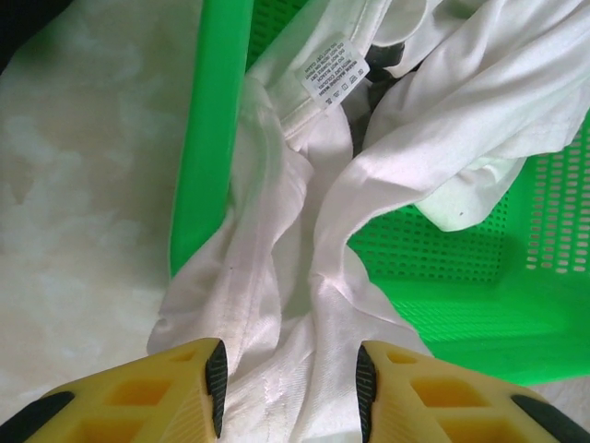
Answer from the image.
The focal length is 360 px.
How long would a straight line from the surface at (x=179, y=399) to the surface at (x=21, y=91) be? Report lengths in cm. Round it. Number only.
18
Estimate the distance between the camera and the surface at (x=488, y=377). Report lengths in cm. Round it. Number only.
7
How far are the surface at (x=54, y=347) and the surface at (x=76, y=350) from each other? Report lengths in cm. Round it. Number only.
1
